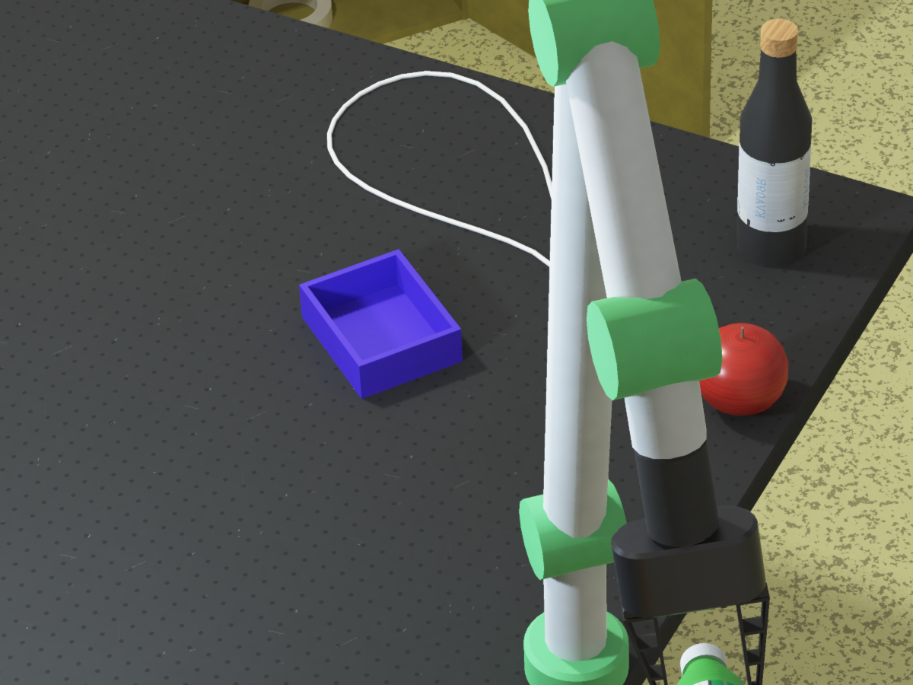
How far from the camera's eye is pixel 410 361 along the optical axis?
106.29 inches

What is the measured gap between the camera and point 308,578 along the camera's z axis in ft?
8.37

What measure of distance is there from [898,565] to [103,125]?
118.8 centimetres

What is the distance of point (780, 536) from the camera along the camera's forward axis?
3.75 metres

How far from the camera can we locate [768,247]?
9.148ft

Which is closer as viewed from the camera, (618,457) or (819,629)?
(618,457)

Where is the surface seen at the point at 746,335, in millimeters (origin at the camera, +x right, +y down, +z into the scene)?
(234, -6, 2635)

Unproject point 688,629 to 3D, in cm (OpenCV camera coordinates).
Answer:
(25.9, 32.0, 365.0)

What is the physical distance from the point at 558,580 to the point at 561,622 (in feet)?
0.15

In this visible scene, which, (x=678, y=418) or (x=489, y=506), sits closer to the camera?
(x=678, y=418)

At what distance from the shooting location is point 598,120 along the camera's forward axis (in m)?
1.96

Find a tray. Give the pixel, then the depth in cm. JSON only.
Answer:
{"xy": [380, 323], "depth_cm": 276.3}

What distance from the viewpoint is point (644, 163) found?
6.409 ft

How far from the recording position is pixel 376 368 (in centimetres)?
268.7

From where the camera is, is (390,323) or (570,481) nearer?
(570,481)

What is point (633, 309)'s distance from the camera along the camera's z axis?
1.92 metres

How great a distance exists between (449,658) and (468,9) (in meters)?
2.13

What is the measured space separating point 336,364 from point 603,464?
49.0 cm
